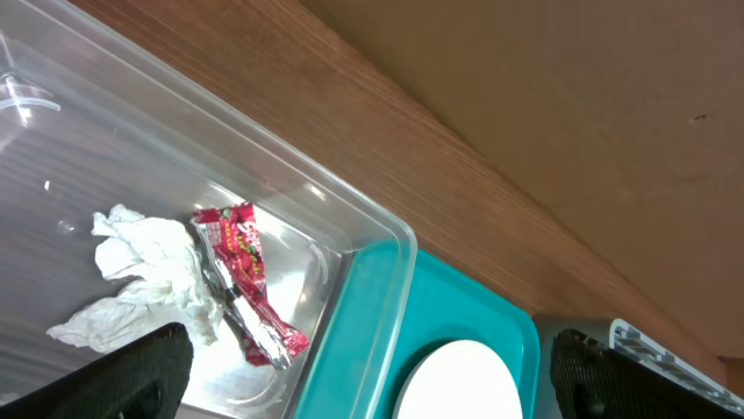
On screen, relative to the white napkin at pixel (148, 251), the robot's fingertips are lower.
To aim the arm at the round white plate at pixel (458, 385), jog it 9 centimetres to the right and 28 centimetres down.
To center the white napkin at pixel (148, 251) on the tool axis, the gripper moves 16 centimetres to the left and 7 centimetres down.
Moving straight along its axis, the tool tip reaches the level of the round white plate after 22 centimetres.
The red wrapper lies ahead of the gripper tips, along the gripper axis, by 19 centimetres.
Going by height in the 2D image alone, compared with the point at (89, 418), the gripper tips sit higher.
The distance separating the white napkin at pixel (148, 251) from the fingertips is 24 centimetres.
